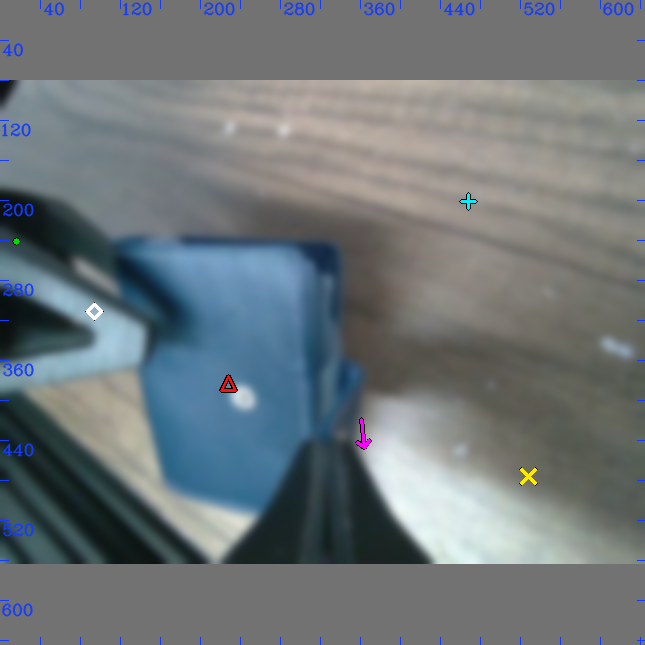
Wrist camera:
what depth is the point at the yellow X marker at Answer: Approximately 13.1 centimetres
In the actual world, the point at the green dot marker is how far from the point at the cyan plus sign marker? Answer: Approximately 14.6 centimetres
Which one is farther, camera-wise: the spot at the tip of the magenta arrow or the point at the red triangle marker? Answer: The spot at the tip of the magenta arrow
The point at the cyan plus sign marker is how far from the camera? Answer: Approximately 14.5 centimetres
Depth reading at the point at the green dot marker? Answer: Approximately 10.8 centimetres
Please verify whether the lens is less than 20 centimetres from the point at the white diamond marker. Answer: Yes
